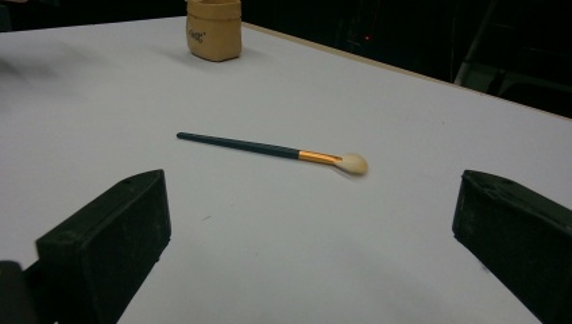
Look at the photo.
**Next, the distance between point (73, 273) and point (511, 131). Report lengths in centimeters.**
Roughly 38.6 centimeters

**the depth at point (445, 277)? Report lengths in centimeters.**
Roughly 16.3 centimeters

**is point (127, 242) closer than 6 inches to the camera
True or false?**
True

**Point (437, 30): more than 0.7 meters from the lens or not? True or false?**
True

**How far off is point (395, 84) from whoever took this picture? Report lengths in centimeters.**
Roughly 40.3 centimeters

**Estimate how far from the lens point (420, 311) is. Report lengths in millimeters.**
Roughly 147 millimeters

